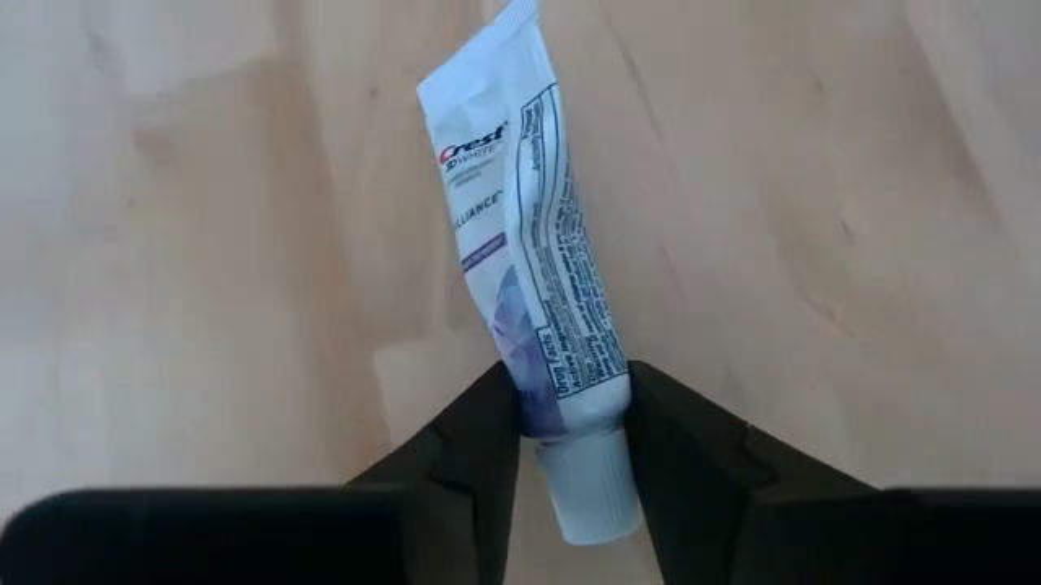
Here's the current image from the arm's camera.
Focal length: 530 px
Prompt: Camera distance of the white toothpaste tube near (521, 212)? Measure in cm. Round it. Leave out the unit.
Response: 9

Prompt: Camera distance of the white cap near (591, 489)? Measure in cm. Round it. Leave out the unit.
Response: 9

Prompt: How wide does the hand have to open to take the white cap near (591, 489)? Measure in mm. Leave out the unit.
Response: 14

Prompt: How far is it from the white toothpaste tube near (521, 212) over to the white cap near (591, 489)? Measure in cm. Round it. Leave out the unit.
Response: 5

